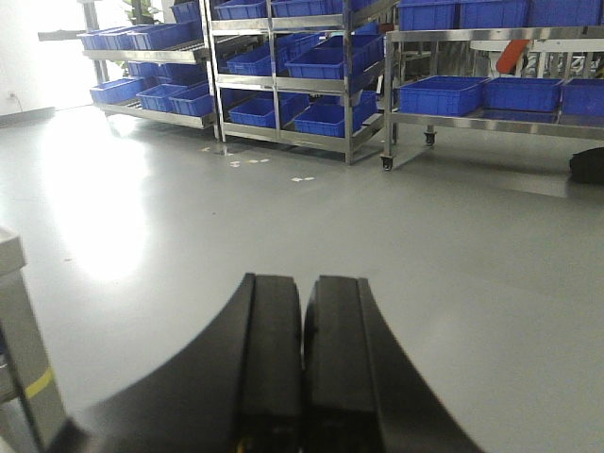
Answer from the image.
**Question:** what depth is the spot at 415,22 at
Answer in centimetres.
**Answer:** 282.7

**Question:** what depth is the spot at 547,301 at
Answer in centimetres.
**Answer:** 163.1

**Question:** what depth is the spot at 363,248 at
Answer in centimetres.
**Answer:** 207.9

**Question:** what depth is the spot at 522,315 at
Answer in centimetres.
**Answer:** 156.6

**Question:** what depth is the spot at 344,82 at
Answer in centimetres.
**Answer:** 309.7

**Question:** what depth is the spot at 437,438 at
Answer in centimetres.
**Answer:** 6.7

